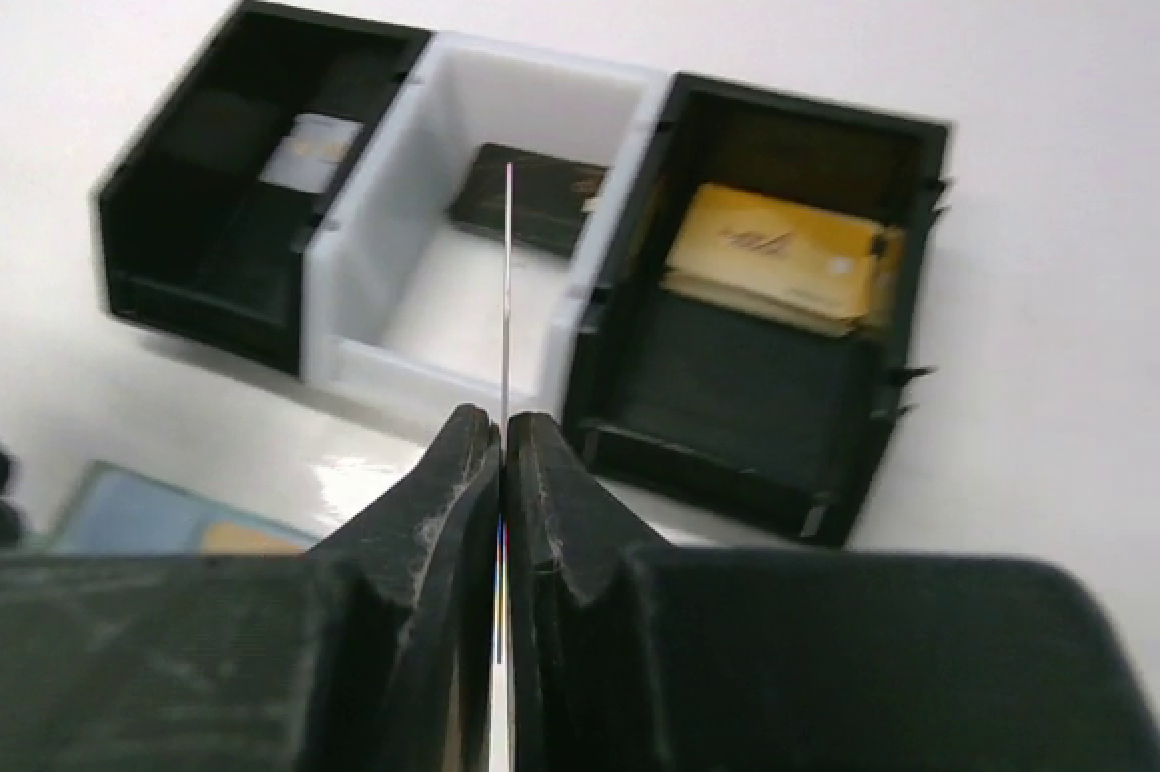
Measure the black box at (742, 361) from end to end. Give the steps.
Actual size ≈ 17.6 cm
Opposite edges: (695, 503), (830, 104)
Apparent size = sqrt((830 - 695)^2 + (503 - 104)^2) = 421 px
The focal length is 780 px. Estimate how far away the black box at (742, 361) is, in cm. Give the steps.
Distance = focal length * actual size / apparent size = 780 * 17.6 / 421 = 32.6 cm
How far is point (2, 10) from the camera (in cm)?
53.5
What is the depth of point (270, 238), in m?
0.412
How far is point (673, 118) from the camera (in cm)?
32.9
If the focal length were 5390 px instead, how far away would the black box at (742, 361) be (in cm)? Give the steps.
Distance = focal length * actual size / apparent size = 5390 * 17.6 / 421 = 225.3 cm
